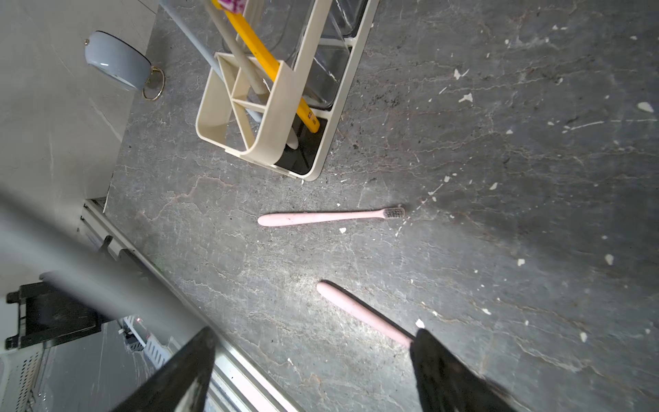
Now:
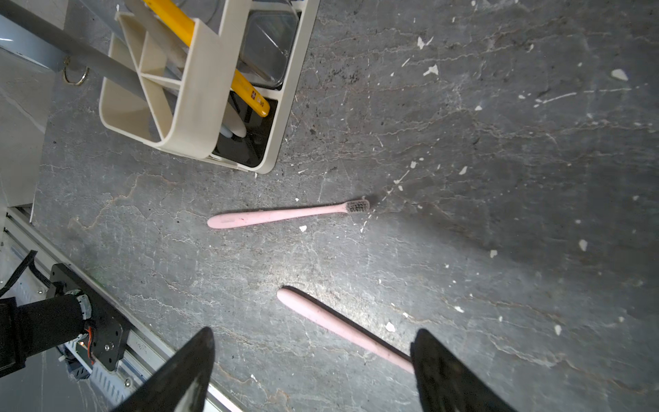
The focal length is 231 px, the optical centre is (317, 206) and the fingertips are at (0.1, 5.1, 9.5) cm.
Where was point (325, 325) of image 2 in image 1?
[359, 317]
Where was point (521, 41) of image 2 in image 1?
[551, 75]
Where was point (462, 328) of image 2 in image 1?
[489, 329]
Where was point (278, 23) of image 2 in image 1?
[327, 54]
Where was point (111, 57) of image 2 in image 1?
[208, 85]
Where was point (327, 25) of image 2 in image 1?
[373, 57]
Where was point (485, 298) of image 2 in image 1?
[512, 302]
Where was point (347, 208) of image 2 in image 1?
[385, 214]
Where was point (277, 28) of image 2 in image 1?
[326, 58]
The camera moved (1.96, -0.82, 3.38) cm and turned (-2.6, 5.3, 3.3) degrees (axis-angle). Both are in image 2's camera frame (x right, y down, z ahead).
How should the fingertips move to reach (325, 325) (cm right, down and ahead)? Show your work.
Same point in image 1: (359, 317)
Lens distortion: small
With the camera's turn undone = (359, 317) rotated by (2.6, -5.3, -3.3) degrees = (342, 301)
Disparity in y = 301 − 325 = -24 px
Pixels from centre = 301 − 206 = 95 px
Depth = (focal length × move down − pixels from centre × move ahead) / disparity = (231 × (-0.82) − 95 × 3.38) / (-24) = (-189.42 − 321.1) / (-24) = -510.52 / (-24) = 21.3 cm
Right of the camera ≈ 0.7 cm
Down from the camera ≈ 10.2 cm
Offset = (right, down, depth) − fingertips = (0.7, 10.2, 21.3) − (0.1, 5.1, 9.5) = (0.6, 5.1, 11.8) cm
Between the fingers? no
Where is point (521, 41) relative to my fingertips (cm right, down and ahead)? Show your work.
Same point in image 1: (551, 75)
Lens distortion: small
With the camera's turn undone = (551, 75) rotated by (2.6, -5.3, -3.3) degrees = (509, 60)
Disparity in y = 60 − 41 = 19 px
Pixels from centre = 60 − 206 = -146 px
Depth = (focal length × move down − pixels from centre × move ahead) / disparity = (231 × (-0.82) − (-146) × 3.38) / 19 = (-189.42 − (-493.48)) / 19 = 304.06 / 19 = 16.0 cm
Right of the camera ≈ 14.2 cm
Down from the camera ≈ -10.7 cm
Offset = (right, down, depth) − fingertips = (14.2, -10.7, 16.0) − (0.1, 5.1, 9.5) = (14.1, -15.8, 6.5) cm
Between the fingers? no
